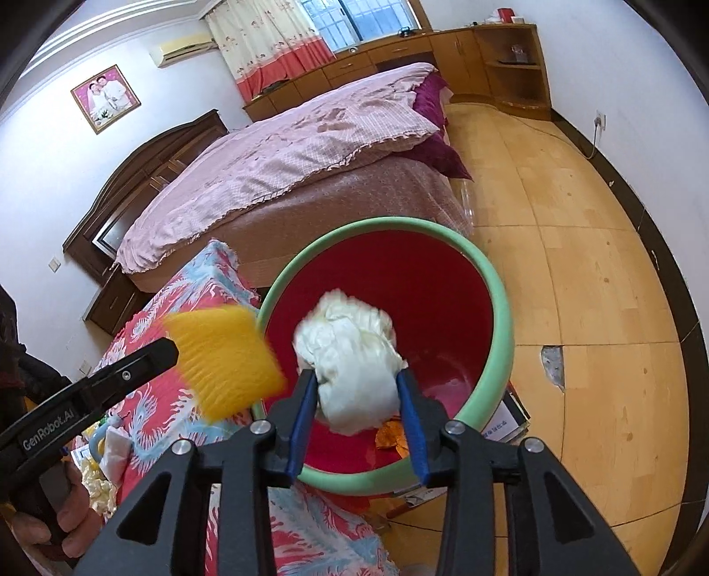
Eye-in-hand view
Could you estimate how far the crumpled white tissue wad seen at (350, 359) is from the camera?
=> 11 cm
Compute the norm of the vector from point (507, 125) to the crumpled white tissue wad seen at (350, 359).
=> 213 cm
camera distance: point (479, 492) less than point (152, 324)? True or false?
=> True
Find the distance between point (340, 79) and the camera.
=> 205 cm
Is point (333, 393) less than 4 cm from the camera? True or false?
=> False
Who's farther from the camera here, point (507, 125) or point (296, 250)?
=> Point (507, 125)
